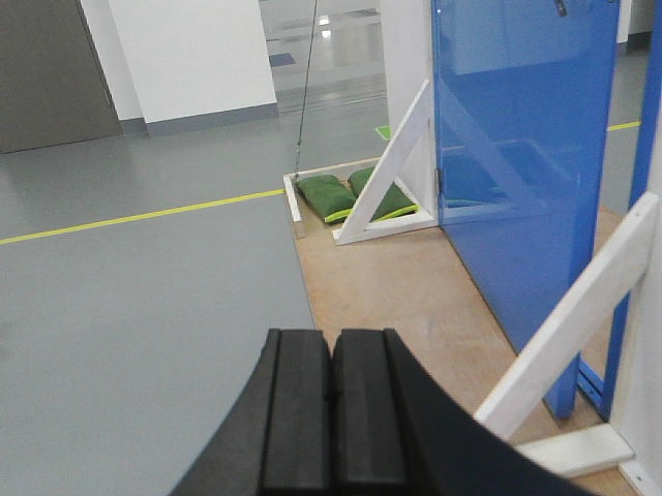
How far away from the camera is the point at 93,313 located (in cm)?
181.7

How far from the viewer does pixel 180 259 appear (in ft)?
6.798

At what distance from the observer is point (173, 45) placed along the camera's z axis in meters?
3.522

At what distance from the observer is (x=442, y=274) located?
1.693 m

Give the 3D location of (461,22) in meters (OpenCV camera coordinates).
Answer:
(0.352, -0.562, 1.370)

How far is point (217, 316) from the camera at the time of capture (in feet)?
5.562

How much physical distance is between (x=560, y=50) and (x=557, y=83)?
0.057 m

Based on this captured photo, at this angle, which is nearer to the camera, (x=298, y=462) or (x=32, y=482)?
(x=298, y=462)

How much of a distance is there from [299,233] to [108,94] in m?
2.556

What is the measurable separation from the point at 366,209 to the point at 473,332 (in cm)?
66.2

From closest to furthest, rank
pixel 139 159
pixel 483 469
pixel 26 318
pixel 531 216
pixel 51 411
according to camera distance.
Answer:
pixel 483 469, pixel 531 216, pixel 51 411, pixel 26 318, pixel 139 159

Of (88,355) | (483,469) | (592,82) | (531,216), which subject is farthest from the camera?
(88,355)

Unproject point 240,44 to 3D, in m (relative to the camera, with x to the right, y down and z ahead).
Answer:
(-0.613, -1.308, 3.570)

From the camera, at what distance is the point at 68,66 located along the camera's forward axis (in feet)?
12.158

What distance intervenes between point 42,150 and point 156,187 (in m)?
1.642

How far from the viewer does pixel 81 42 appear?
3.648 m

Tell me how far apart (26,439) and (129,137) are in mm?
2883

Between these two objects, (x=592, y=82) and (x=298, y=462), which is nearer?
(x=298, y=462)

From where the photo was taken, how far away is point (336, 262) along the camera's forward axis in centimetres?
185.6

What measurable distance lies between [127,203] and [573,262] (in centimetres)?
231.8

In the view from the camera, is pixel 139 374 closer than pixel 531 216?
No

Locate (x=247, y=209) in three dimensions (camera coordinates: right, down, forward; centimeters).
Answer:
(-38.3, -11.3, 241.6)

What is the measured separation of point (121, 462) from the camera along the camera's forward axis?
1227mm
